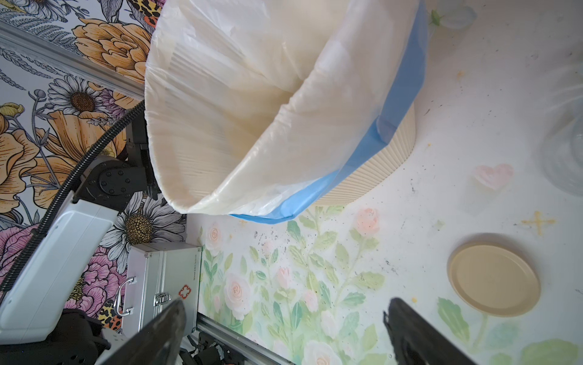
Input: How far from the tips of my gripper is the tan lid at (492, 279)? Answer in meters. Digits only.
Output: 0.311
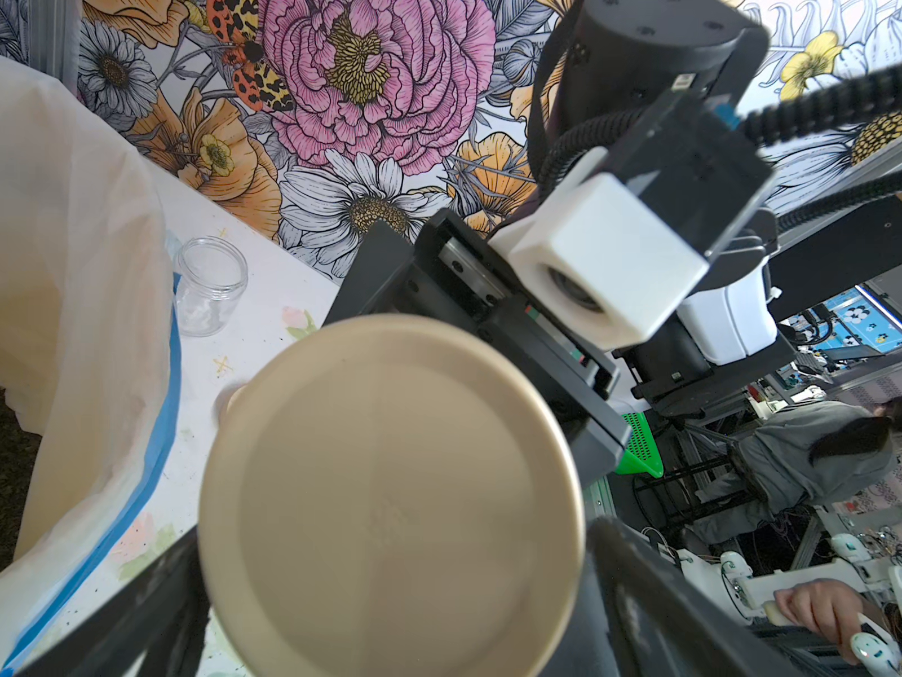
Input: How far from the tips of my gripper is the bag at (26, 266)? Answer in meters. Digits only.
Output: 0.311
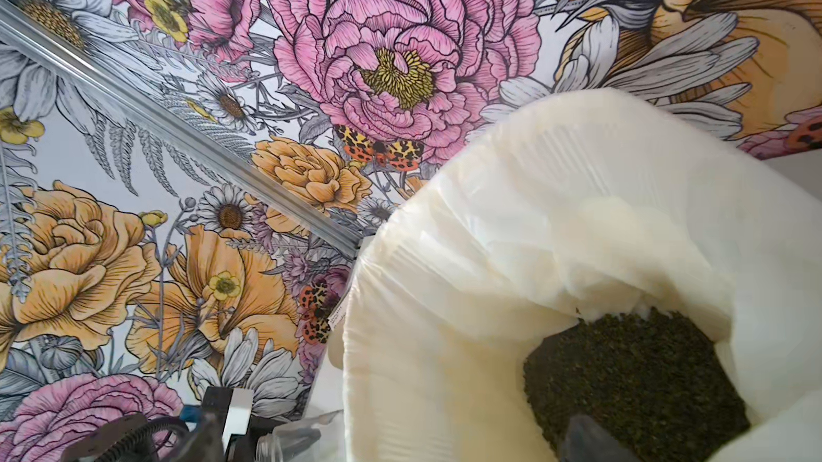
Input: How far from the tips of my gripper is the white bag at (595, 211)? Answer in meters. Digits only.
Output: 0.266
